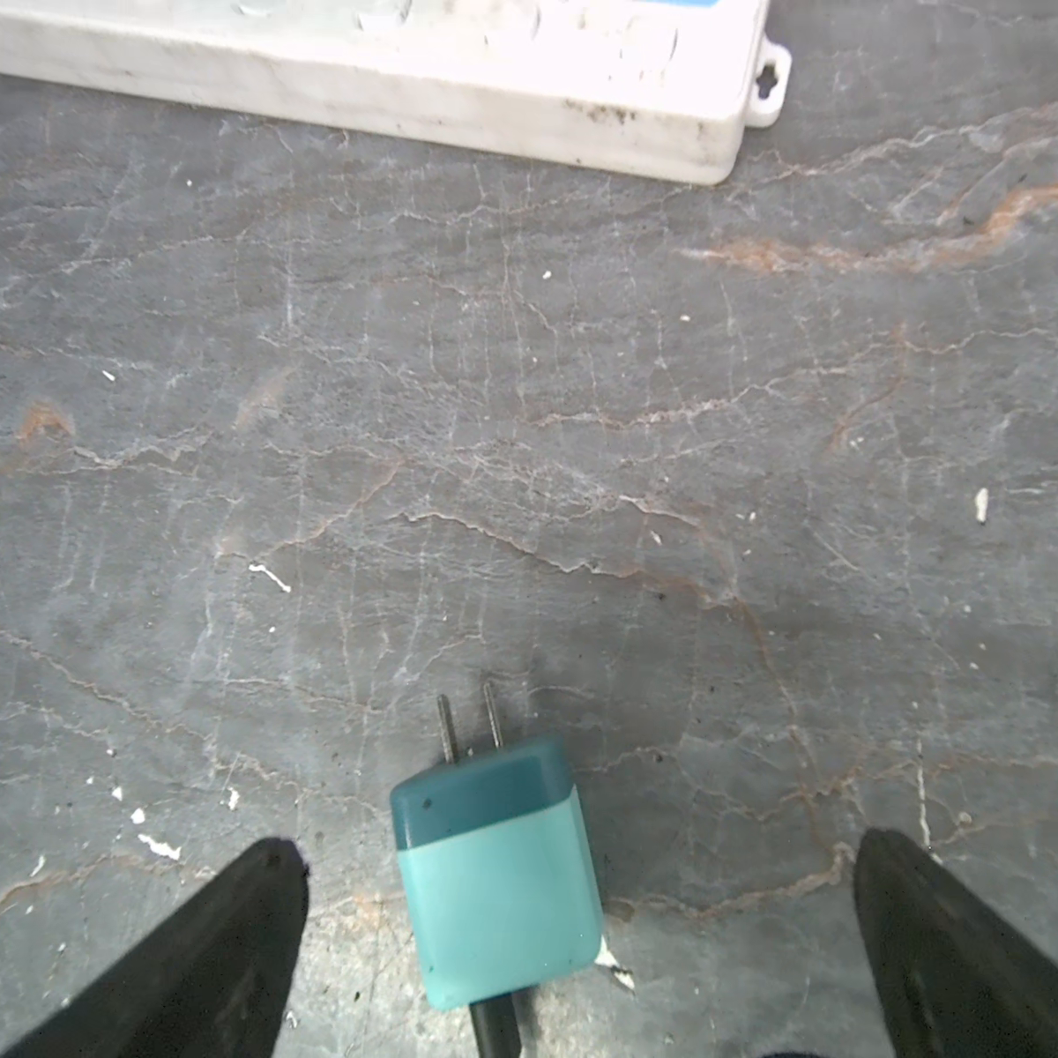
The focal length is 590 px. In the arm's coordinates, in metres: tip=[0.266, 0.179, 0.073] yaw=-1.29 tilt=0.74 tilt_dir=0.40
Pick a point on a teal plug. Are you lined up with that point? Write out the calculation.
Teal plug: at (496, 902)
Going straight down, the gripper lands at: (598, 798)
Offset right in the picture ≈ -0.022 m
Offset up in the picture ≈ -0.018 m
Picture right, in the arm's axes = (cos(yaw), sin(yaw)) = (cos(-1.29), sin(-1.29)) = (0.277, -0.961)
Picture up, in the arm's axes = (-sin(yaw), cos(yaw)) = (0.961, 0.277)
Move = offset right · picture right + offset up · picture up = -0.022 · (0.277, -0.961) + (-0.018) · (0.961, 0.277) = (-0.023, 0.016) m
Target = tip + move = (0.266, 0.179) + (-0.023, 0.016) = (0.243, 0.195) m
Length of the move = √((-0.023)² + 0.016²) = 0.028 m
Lined up (within 0.02 m)? 0.028 ≥ 0.02, so no
